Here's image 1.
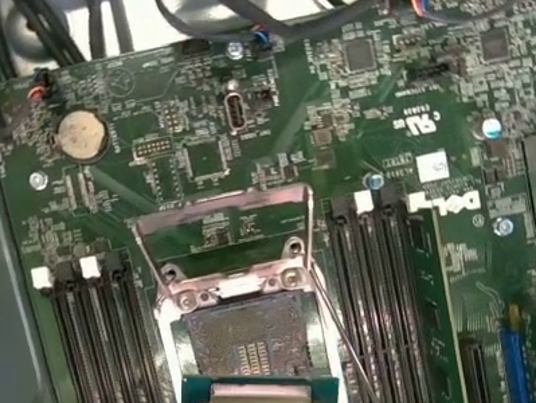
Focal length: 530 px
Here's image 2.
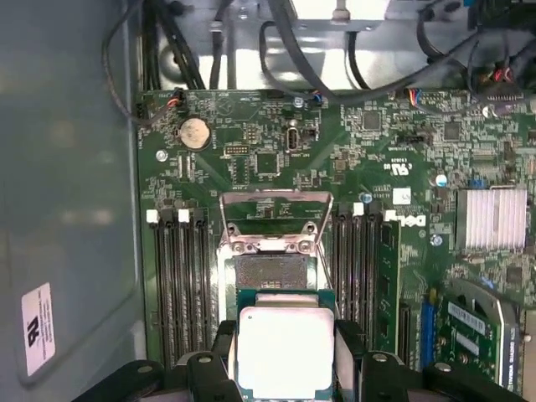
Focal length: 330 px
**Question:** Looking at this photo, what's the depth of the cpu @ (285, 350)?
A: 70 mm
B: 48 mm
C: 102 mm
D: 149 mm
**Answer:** D: 149 mm

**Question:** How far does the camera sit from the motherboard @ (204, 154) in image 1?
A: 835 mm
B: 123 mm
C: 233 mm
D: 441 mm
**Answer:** C: 233 mm

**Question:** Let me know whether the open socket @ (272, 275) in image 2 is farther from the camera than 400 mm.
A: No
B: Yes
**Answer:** A: No

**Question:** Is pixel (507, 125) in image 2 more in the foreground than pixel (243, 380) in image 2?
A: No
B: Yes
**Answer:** A: No

